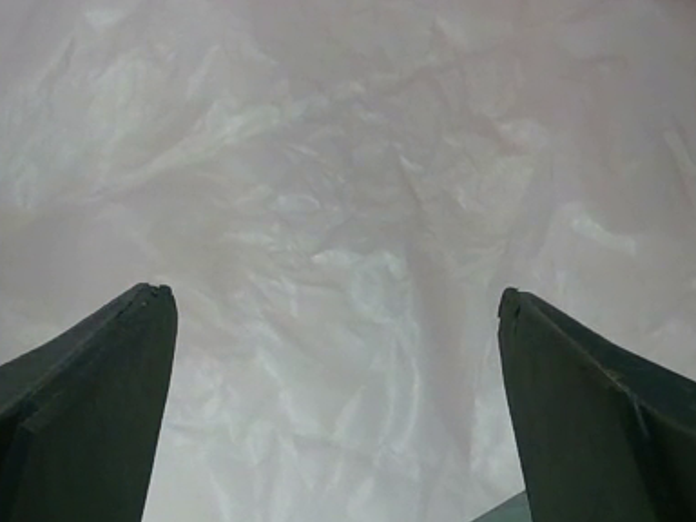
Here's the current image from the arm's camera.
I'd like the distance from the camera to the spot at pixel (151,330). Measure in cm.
13.4 centimeters.
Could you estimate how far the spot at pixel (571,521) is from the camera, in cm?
10.6 centimeters.
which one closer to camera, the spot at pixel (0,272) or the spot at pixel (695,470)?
The spot at pixel (695,470).
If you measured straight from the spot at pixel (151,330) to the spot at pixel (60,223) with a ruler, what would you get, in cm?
28.5 centimeters.
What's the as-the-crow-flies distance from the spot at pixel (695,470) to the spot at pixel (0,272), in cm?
38.2 centimeters.
